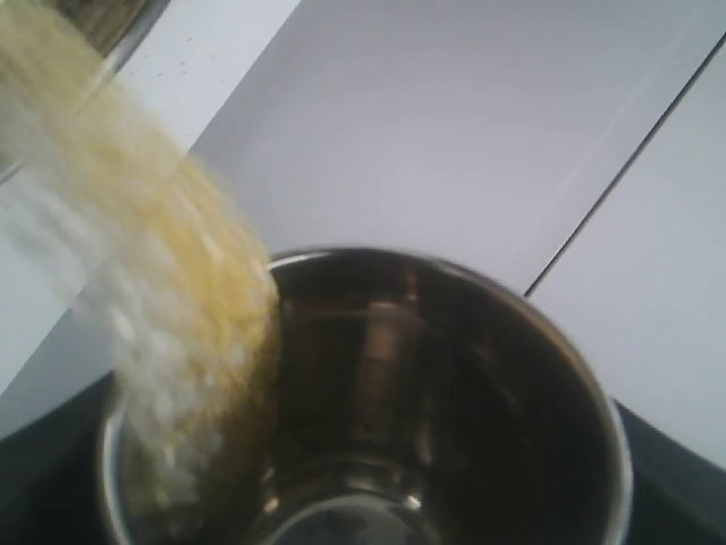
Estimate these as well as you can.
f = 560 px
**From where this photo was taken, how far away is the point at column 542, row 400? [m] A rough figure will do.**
0.09 m.

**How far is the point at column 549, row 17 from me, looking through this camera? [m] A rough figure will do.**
0.83 m.

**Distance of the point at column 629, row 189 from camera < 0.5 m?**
No.

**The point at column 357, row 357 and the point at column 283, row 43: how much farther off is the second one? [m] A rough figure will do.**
0.73 m.

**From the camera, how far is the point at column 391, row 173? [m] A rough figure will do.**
0.83 m.

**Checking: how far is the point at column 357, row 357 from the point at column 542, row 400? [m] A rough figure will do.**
0.04 m.

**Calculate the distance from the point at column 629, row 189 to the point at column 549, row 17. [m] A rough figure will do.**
0.28 m.

